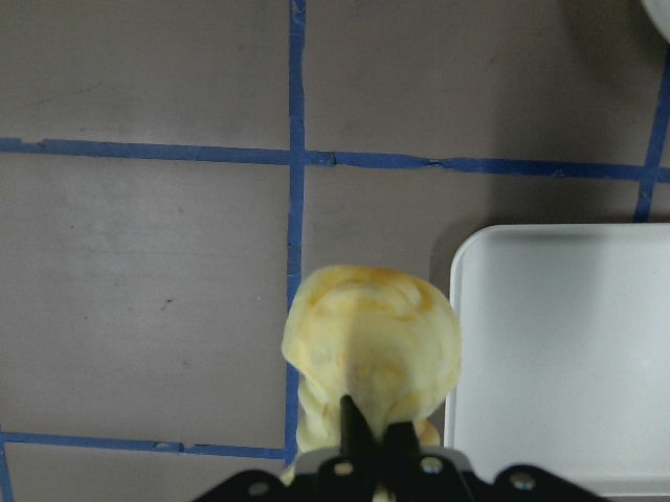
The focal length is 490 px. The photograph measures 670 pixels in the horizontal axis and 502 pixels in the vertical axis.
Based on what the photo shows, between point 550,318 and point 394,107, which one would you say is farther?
point 550,318

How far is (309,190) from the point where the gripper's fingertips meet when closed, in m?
0.204

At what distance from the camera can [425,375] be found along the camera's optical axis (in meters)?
0.146

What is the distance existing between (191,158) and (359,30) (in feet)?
0.456

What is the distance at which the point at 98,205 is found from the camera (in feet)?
1.125

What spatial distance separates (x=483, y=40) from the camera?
30.6cm

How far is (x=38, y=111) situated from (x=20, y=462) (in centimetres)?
29.0

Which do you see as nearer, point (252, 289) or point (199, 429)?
point (252, 289)

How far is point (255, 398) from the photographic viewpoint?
0.380 meters

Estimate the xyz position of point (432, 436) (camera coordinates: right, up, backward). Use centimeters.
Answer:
(2.9, -5.5, -14.5)

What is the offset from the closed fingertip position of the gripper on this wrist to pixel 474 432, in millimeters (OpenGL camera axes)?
(96, -84, -220)

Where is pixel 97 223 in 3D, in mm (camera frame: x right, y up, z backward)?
(-170, 20, -346)

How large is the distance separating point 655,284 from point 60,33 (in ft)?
1.434

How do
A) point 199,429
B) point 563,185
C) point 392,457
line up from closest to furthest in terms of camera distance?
1. point 392,457
2. point 563,185
3. point 199,429

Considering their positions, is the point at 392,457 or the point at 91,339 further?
the point at 91,339

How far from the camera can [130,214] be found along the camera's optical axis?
0.344 m

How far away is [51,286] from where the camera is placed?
361 millimetres

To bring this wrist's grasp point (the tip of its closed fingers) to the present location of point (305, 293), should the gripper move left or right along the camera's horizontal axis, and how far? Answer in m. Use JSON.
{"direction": "left", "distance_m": 0.023}

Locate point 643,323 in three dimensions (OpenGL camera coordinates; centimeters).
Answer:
(22.1, -5.3, -35.0)

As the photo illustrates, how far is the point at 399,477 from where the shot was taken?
11.4 cm

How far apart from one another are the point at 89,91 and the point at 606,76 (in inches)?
13.24

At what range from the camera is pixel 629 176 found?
32.5cm

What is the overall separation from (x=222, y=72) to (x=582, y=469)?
0.401 meters

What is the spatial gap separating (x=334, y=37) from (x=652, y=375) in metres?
0.334

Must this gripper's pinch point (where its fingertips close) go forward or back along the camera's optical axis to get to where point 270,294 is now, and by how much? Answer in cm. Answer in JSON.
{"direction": "forward", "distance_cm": 19.7}

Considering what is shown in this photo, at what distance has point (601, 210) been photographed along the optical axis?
0.332 meters

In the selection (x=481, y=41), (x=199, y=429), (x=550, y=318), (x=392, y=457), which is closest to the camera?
(x=392, y=457)
